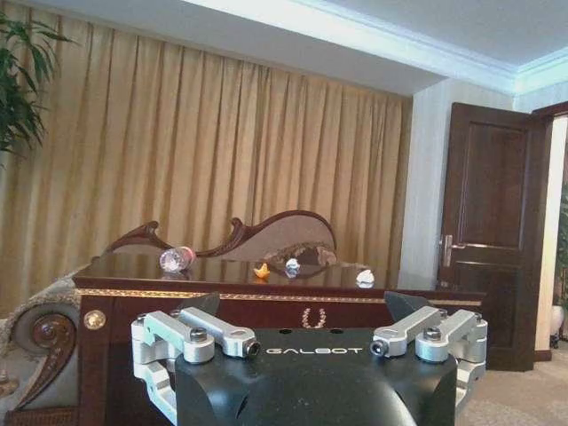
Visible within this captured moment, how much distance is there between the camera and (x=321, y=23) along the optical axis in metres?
2.40

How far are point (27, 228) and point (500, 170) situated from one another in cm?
357.5

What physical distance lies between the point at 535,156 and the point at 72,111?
3.60 meters

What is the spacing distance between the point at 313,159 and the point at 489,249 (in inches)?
64.98

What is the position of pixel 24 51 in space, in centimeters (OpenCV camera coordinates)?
(-188.2, -120.6, 250.7)

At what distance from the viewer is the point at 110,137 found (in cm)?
271.3

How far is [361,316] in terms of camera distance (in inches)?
39.40

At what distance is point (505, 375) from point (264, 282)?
255.4 centimetres

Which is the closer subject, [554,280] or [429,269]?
[429,269]

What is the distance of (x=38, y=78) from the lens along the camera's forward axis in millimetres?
2270

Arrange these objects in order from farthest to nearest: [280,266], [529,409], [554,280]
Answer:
[554,280], [529,409], [280,266]

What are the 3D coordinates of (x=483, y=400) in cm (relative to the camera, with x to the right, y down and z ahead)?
(122.3, 112.9, 213.8)

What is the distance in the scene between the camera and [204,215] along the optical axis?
2.95 metres

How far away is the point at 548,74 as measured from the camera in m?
2.75

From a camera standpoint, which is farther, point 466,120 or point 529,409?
point 466,120

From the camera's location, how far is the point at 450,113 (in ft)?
8.95

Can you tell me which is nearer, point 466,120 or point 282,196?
point 466,120

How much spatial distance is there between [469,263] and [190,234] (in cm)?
221.6

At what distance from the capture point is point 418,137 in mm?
3050

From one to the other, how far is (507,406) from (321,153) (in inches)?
93.19

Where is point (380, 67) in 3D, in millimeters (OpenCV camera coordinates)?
(751, -1191, 2744)

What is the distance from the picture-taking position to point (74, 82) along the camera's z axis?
262.2cm

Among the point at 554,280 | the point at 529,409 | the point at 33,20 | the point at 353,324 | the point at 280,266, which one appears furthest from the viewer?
the point at 554,280
